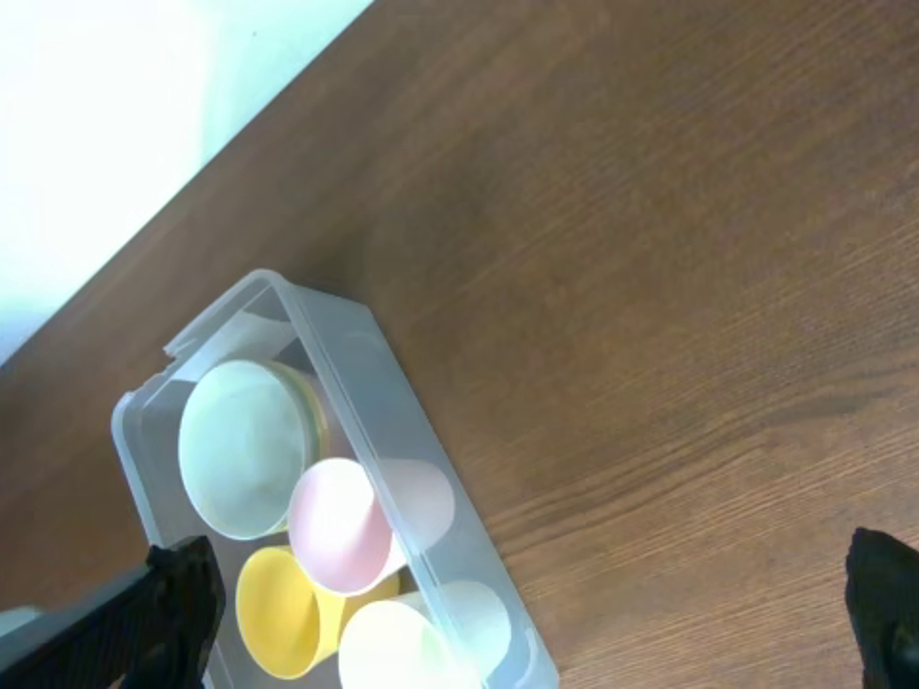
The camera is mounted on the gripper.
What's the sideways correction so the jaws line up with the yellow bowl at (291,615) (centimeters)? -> 14.2 cm left
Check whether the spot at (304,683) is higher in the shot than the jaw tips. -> no
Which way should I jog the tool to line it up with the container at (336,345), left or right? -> left
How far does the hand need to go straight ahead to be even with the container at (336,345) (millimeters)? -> roughly 282 mm
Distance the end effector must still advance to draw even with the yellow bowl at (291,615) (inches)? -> roughly 8.0 in
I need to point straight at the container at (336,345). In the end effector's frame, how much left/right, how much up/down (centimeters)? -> 11.7 cm left / 9.3 cm down
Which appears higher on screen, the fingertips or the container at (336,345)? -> the container at (336,345)
